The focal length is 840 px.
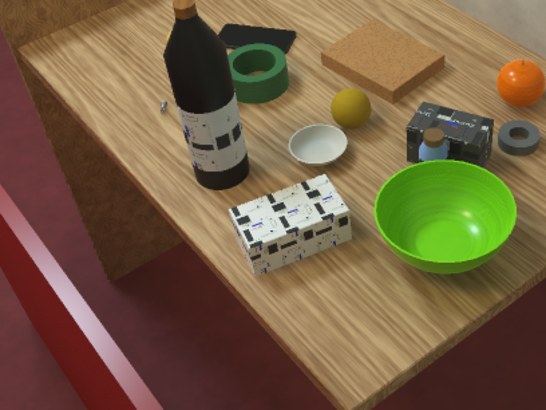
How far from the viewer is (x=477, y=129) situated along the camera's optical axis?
1.236 metres

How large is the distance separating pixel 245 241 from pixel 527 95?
1.745ft

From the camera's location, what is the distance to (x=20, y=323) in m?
2.122

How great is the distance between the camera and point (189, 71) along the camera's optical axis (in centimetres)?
115.8

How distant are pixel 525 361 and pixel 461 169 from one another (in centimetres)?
82.4

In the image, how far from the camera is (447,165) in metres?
1.199

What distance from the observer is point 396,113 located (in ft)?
4.585

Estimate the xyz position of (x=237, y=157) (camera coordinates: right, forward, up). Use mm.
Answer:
(-54, 1291, 73)

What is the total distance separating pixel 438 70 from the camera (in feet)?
4.779

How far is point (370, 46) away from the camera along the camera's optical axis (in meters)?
1.489

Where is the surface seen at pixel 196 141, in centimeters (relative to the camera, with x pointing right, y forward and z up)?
(-11.3, 125.5, 9.5)

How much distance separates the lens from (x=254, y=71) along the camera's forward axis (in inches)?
60.02

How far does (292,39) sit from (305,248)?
1.746 feet

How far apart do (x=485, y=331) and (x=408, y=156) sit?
2.537 feet
